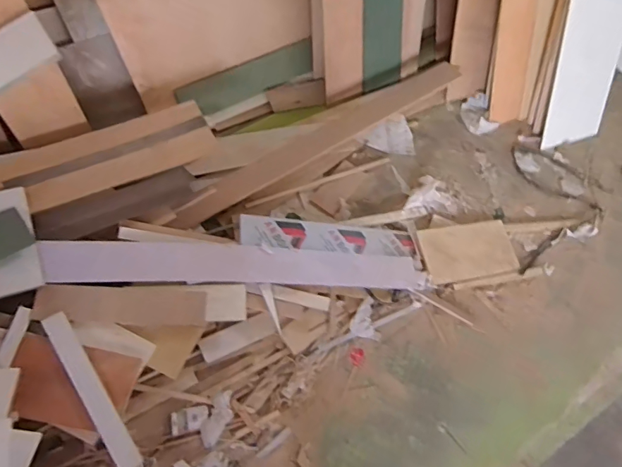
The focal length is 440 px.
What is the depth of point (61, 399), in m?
1.14
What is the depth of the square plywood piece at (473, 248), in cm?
172.8
